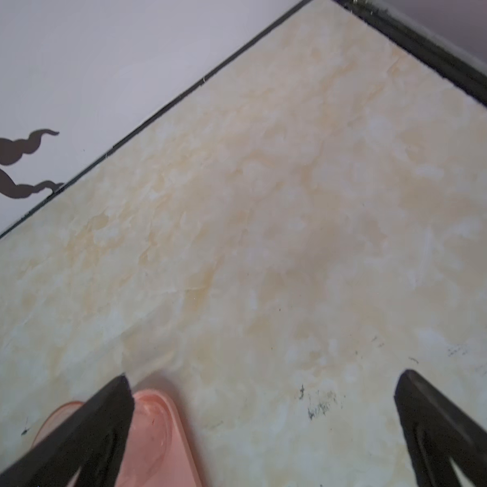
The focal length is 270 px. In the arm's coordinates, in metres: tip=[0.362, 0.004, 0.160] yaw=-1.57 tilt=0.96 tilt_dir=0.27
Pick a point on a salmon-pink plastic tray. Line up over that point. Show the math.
Salmon-pink plastic tray: at (157, 464)
Going straight down, the gripper lands at: (328, 376)
Offset right in the picture: about -0.151 m
Offset up in the picture: about -0.062 m
Picture right, in the arm's axes = (cos(yaw), sin(yaw)) = (cos(-1.57), sin(-1.57)) = (0.001, -1.000)
Picture up, in the arm's axes = (-sin(yaw), cos(yaw)) = (1.000, 0.001)
Move = offset right * picture right + offset up * picture up = -0.151 * (0.001, -1.000) + (-0.062) * (1.000, 0.001) = (-0.062, 0.151) m
Target = tip + move = (0.362, 0.004) + (-0.062, 0.151) = (0.300, 0.155) m
Distance to move = sqrt((-0.062)^2 + 0.151^2) = 0.163 m
Lined up before moving (within 0.02 m)? 0.163 >= 0.02, so no
